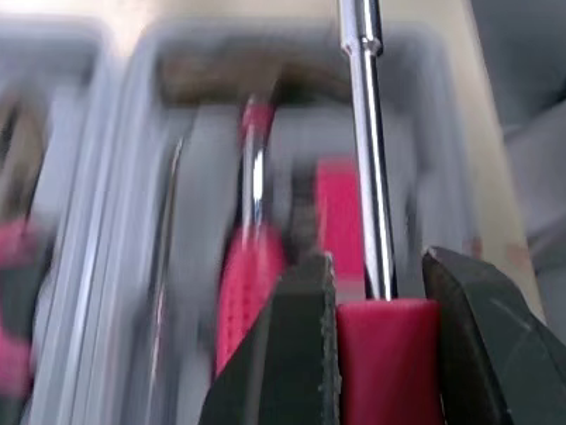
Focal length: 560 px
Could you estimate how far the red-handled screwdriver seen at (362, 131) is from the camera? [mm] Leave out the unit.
102

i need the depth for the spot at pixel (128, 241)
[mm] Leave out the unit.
178

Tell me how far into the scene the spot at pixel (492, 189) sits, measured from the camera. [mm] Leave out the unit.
201

